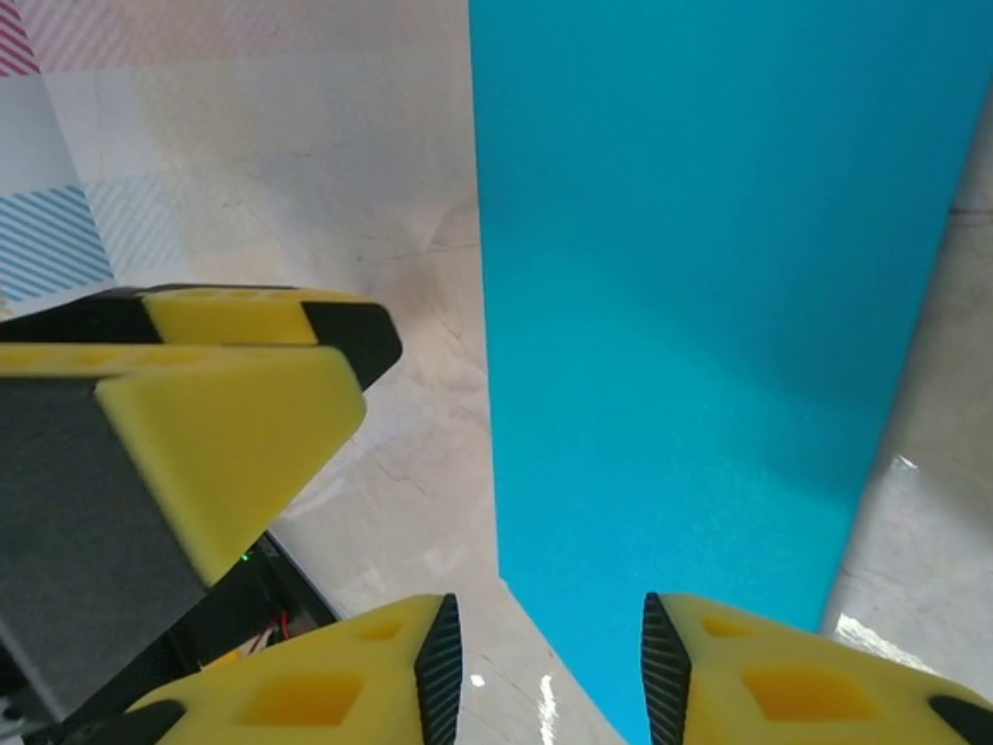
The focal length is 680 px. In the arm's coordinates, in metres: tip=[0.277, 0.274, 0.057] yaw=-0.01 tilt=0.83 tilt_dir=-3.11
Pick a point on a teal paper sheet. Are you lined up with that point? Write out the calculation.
Teal paper sheet: pixel (725, 144)
Where the gripper would land if lowered straight down: (744, 482)
Offset right in the image ≈ -0.011 m
Offset up in the image ≈ 0.057 m
Image right, in the arm's axes = (cos(yaw), sin(yaw)) = (cos(-0.01), sin(-0.01)) = (1.000, -0.010)
Image up, in the arm's axes = (-sin(yaw), cos(yaw)) = (0.010, 1.000)
Move = offset right × image right + offset up × image up = -0.011 × (1.000, -0.010) + 0.057 × (0.010, 1.000) = (-0.010, 0.057) m
New position = tip + move = (0.277, 0.274) + (-0.010, 0.057) = (0.267, 0.331) m
Length of the move = √((-0.010)² + 0.057²) = 0.058 m
Lined up (within 0.02 m)? 0.058 ≥ 0.02, so no
